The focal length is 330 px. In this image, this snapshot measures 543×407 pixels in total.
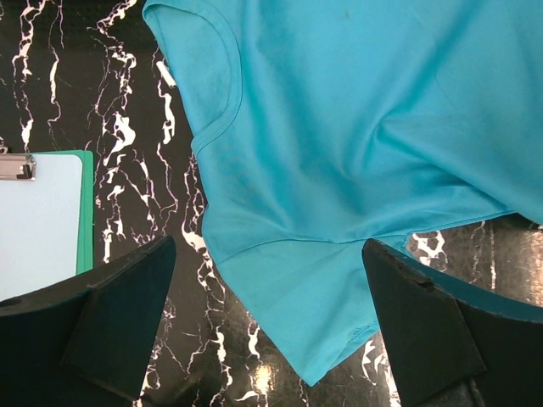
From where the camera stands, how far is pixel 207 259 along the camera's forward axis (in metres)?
0.33

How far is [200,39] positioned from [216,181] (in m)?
0.15

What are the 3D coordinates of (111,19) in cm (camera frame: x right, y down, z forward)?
(-17.6, -20.4, 35.6)

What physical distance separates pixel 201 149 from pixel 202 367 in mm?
213

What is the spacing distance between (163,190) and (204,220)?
0.06m

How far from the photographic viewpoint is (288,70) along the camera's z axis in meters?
0.30

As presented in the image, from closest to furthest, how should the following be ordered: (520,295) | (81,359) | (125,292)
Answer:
1. (81,359)
2. (125,292)
3. (520,295)

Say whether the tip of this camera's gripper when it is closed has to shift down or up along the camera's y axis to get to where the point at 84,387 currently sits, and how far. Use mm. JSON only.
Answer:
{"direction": "down", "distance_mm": 26}

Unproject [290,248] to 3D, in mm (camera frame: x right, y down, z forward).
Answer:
(17, 39, 309)

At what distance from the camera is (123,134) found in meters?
0.35

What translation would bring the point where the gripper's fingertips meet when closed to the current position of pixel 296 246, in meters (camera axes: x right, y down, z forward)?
(0.024, 0.018, 0.159)

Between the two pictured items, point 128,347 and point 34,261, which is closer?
point 128,347

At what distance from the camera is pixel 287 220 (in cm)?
29.0

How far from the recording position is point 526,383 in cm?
5.8

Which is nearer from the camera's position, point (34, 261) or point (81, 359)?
point (81, 359)

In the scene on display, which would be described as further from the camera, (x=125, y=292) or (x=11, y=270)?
(x=11, y=270)

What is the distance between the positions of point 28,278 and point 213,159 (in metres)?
0.26

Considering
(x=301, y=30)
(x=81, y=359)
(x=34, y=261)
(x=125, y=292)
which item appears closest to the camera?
(x=81, y=359)

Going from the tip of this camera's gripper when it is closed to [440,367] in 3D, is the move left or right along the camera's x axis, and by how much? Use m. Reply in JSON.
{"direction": "right", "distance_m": 0.044}

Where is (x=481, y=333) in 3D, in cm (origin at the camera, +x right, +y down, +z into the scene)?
(4.3, 2.6, 6.7)

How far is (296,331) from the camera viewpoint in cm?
30.6

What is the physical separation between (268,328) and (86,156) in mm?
264

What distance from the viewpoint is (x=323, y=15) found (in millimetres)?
307

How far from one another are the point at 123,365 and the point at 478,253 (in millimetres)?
285

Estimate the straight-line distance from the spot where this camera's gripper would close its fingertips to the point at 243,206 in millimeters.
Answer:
146

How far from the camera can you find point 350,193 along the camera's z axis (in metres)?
0.29

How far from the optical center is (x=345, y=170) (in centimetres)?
29.6
